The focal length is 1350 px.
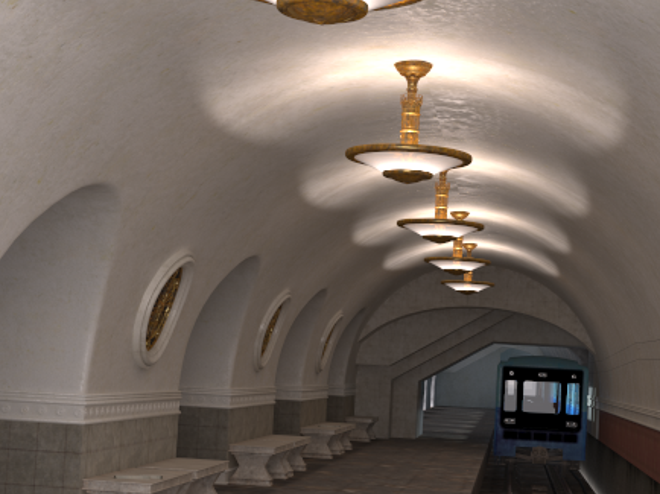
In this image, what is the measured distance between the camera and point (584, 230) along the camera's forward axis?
16947mm

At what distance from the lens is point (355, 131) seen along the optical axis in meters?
13.2

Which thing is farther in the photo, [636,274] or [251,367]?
[251,367]

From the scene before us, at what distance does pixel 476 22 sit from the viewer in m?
9.20

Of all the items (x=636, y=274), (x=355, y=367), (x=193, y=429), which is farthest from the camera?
(x=355, y=367)

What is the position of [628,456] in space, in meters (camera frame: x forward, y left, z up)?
(22.13, -4.94, -3.47)

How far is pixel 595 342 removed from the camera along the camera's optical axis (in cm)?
2810

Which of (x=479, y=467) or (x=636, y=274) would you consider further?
(x=479, y=467)

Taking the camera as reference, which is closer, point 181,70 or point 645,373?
point 181,70

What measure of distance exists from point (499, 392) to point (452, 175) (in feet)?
52.8

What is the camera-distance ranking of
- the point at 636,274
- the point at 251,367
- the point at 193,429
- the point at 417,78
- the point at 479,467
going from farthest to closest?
1. the point at 479,467
2. the point at 251,367
3. the point at 193,429
4. the point at 636,274
5. the point at 417,78

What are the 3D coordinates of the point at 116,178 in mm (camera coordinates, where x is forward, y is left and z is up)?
(10259, 1615, 516)

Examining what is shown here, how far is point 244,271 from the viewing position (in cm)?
1682

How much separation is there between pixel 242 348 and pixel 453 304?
1248 cm

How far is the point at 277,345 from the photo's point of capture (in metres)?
20.4

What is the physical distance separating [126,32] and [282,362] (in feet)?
51.1

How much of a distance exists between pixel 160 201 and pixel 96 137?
88.2 inches

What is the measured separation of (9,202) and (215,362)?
890 cm

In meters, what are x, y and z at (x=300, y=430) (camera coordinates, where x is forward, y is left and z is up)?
(23.34, 0.51, -3.19)

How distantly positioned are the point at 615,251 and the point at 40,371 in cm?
767

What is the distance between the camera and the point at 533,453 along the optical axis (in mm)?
31551

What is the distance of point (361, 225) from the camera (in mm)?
19320

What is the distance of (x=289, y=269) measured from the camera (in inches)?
723
